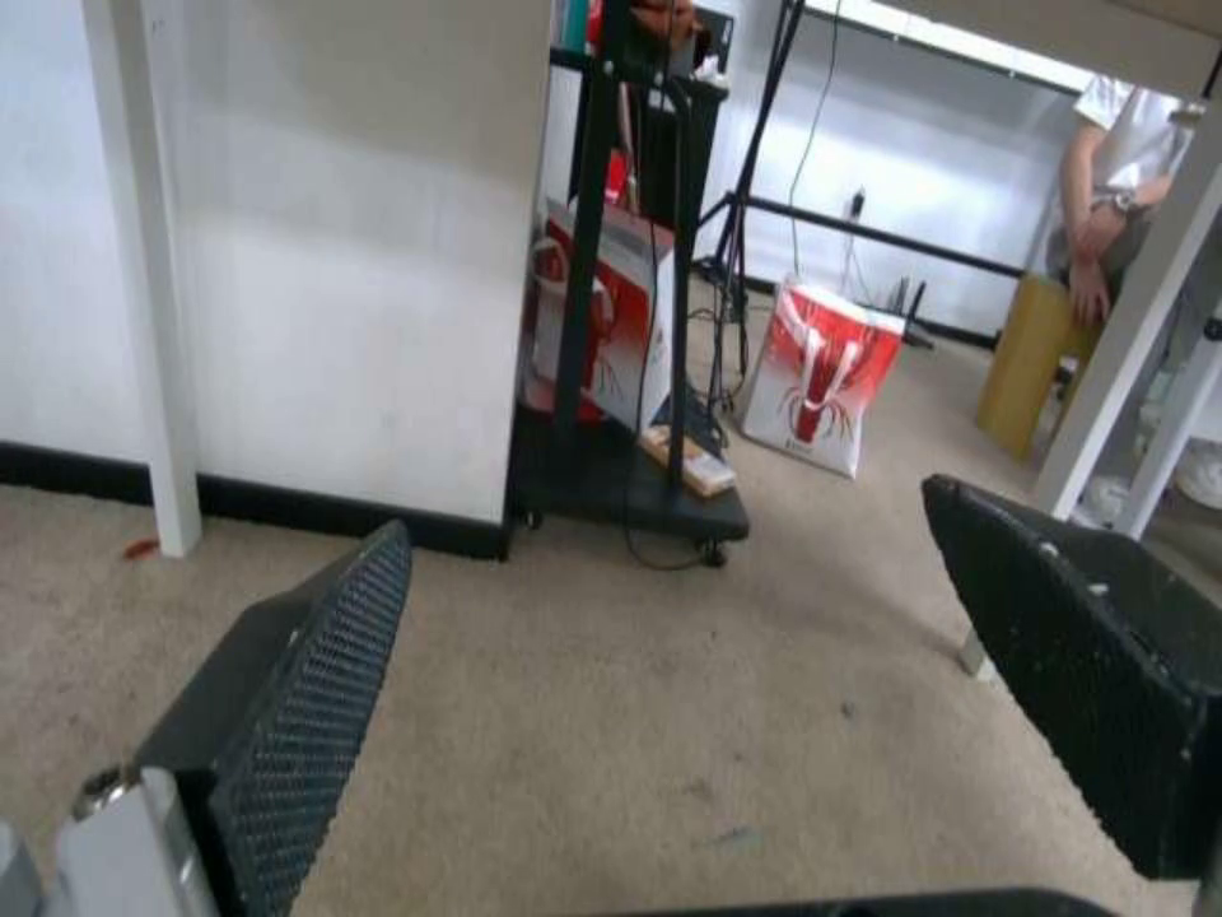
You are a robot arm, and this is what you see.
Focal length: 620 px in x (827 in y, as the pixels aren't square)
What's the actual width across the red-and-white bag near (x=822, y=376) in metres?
Around 0.27 m across.
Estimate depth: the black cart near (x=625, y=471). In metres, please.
Looks like 1.07 m.
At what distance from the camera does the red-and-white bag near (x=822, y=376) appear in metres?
It's roughly 1.40 m from the lens.
